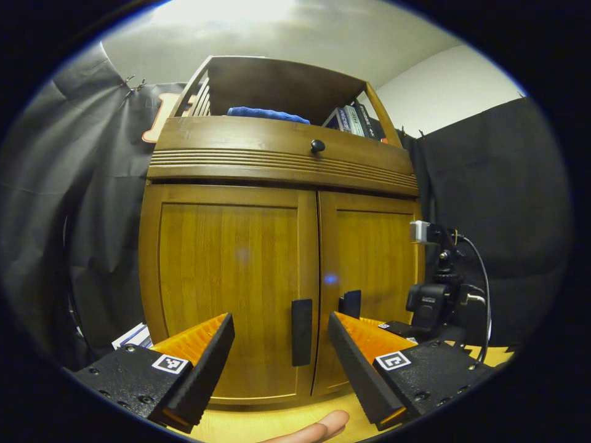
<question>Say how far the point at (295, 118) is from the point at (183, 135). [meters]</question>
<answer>0.229 m.</answer>
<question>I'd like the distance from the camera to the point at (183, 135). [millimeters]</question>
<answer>254 mm.</answer>
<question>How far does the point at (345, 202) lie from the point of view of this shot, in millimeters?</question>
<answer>326 mm.</answer>
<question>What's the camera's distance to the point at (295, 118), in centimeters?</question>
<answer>36.1 cm.</answer>
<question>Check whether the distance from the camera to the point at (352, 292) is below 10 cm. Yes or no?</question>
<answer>No.</answer>
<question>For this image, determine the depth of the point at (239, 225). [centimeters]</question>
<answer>26.3 cm.</answer>
